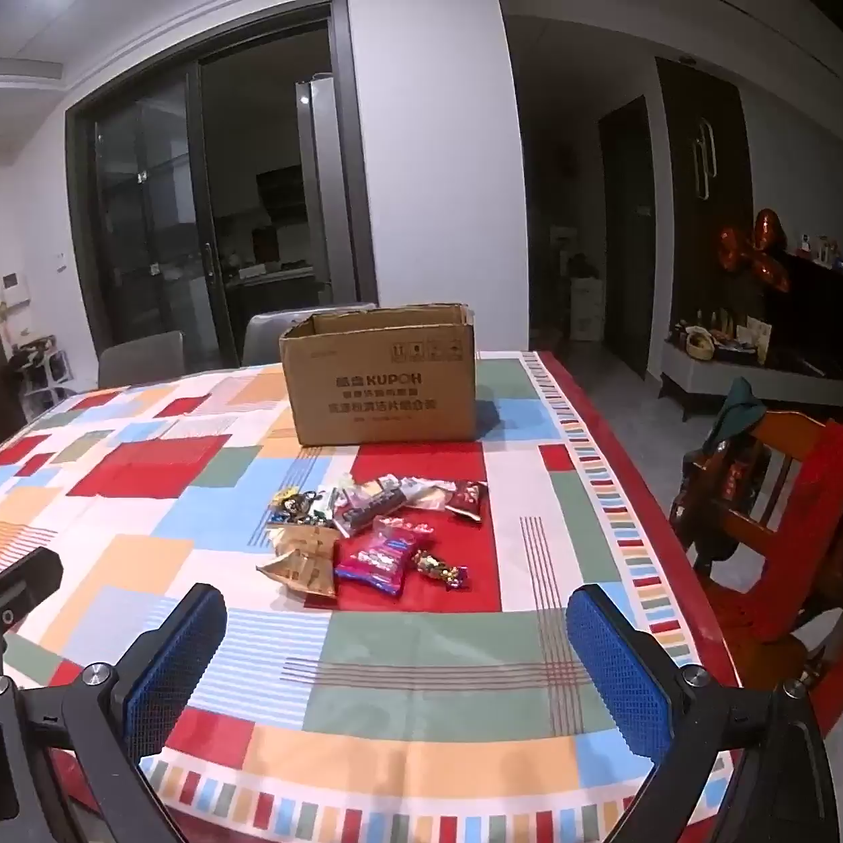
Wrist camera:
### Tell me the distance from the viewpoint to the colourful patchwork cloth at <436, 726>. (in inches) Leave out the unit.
8.7

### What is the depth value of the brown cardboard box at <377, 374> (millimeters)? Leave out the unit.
482

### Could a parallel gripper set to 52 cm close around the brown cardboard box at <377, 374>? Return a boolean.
True

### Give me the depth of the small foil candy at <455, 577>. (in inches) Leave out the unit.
12.5

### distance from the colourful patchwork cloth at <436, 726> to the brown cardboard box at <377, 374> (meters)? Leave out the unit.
0.378

